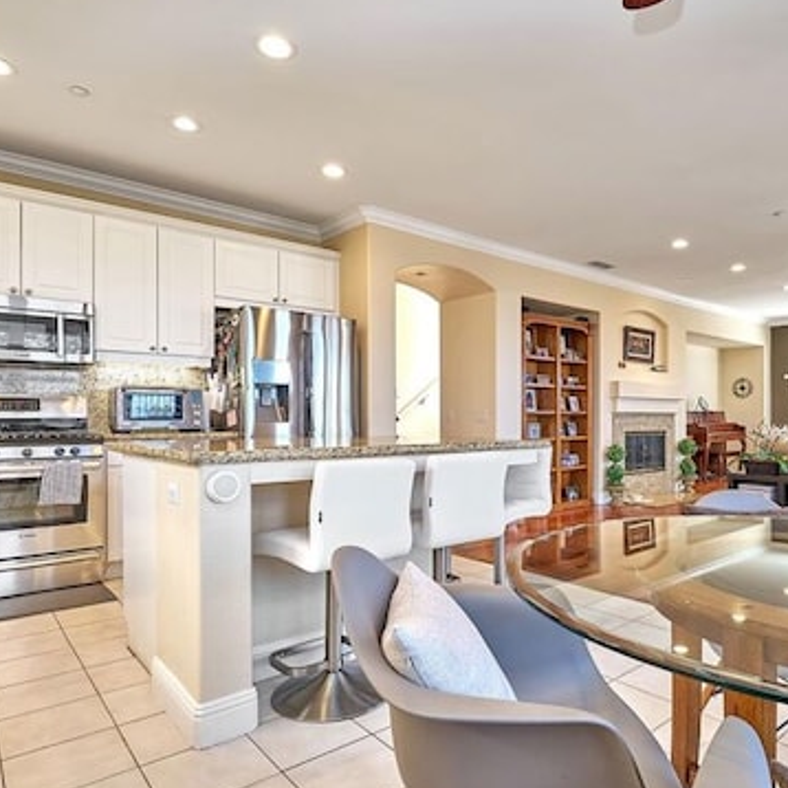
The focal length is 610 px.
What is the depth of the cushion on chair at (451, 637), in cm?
111.7
